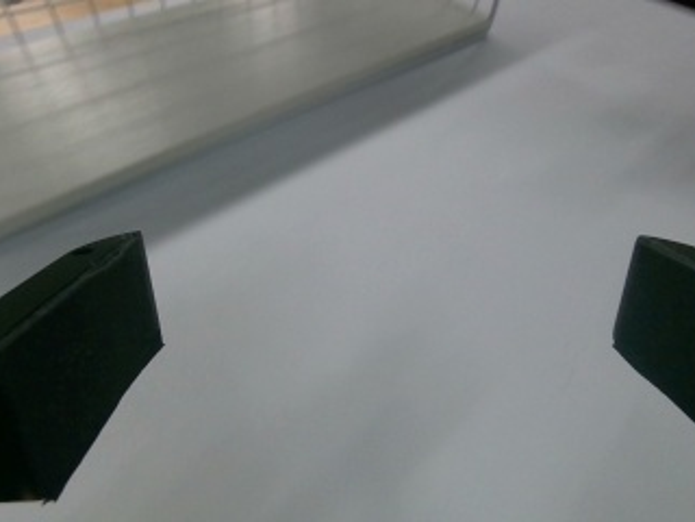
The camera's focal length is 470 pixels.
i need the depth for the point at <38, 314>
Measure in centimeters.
6.4
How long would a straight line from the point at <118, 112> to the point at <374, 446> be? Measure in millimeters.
241
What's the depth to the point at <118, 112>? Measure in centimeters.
28.2
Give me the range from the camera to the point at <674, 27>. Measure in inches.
17.6
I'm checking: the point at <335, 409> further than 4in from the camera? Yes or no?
Yes
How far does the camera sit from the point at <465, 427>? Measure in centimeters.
17.9
